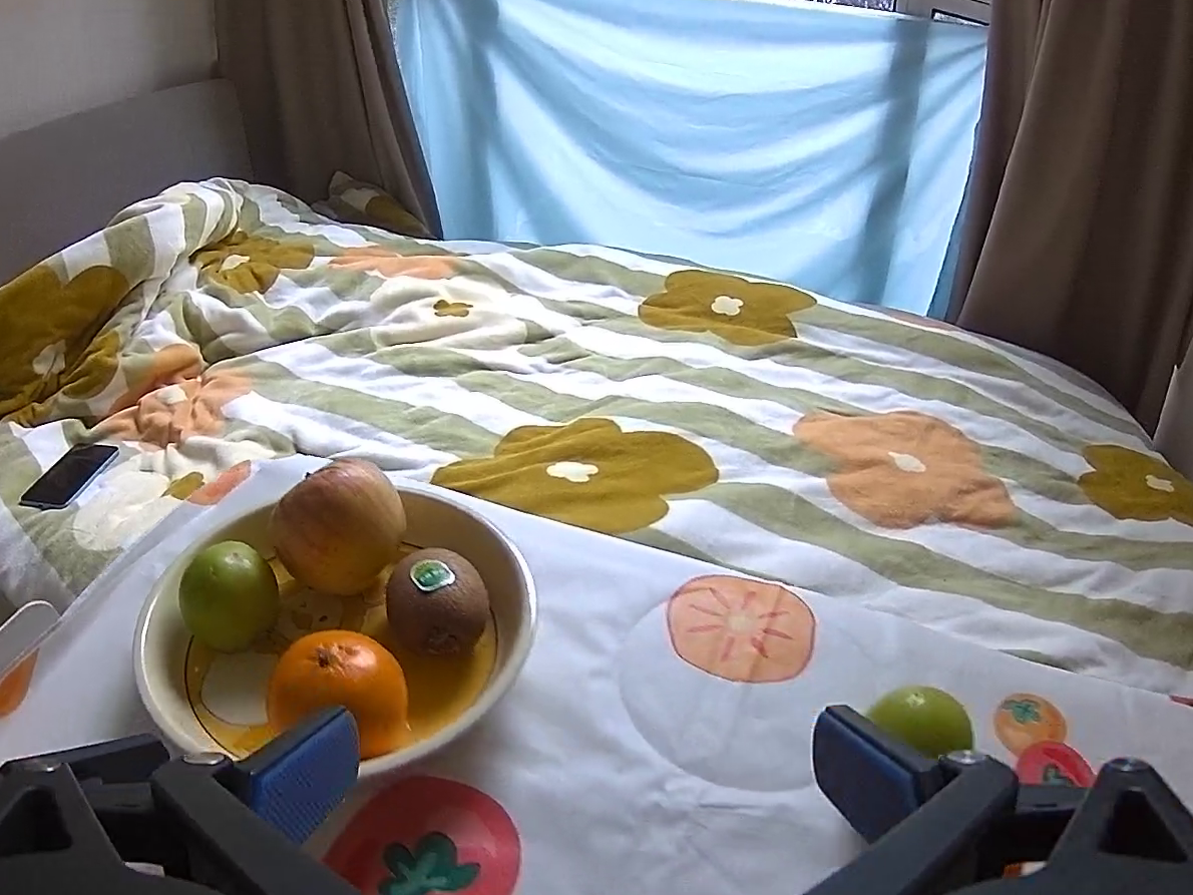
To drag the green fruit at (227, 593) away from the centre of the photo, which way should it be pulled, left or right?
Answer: left
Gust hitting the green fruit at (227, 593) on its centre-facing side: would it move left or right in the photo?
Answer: left
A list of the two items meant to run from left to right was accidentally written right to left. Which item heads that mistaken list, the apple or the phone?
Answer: the apple
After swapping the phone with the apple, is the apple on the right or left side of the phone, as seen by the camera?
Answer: left
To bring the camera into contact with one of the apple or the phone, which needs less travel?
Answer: the apple
